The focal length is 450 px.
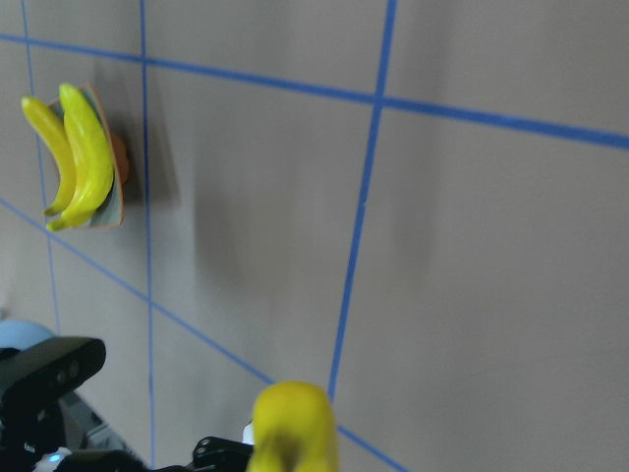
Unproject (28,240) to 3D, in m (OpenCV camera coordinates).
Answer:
(-0.707, 0.015, 1.114)

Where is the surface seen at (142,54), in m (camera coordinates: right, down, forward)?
(-0.252, -0.262, 0.660)

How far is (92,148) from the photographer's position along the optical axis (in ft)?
2.239

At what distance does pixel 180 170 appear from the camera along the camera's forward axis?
26.20 inches

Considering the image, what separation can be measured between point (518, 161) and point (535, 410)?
0.742 feet

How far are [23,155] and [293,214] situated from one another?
31.55 inches

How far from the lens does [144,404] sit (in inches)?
35.51

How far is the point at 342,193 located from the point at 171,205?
12.77 inches

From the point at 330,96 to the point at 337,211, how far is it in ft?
0.402

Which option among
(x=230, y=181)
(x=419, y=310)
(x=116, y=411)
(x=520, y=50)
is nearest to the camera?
(x=520, y=50)

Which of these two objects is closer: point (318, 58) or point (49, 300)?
point (318, 58)

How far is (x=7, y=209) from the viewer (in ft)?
3.819

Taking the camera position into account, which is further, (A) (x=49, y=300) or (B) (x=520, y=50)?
(A) (x=49, y=300)

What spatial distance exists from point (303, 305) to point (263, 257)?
0.273 ft

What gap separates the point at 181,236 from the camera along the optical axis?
70.1 cm

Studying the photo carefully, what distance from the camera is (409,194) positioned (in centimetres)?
44.4

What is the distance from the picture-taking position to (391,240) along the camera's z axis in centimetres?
46.7

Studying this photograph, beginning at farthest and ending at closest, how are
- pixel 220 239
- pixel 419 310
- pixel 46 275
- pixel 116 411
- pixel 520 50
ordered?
1. pixel 46 275
2. pixel 116 411
3. pixel 220 239
4. pixel 419 310
5. pixel 520 50

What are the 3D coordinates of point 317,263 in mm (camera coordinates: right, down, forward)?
(4, 34, 538)

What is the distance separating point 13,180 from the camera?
1.087 m

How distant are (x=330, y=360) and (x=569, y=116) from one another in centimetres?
36.9

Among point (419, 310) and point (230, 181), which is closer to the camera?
point (419, 310)

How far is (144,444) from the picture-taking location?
940 millimetres
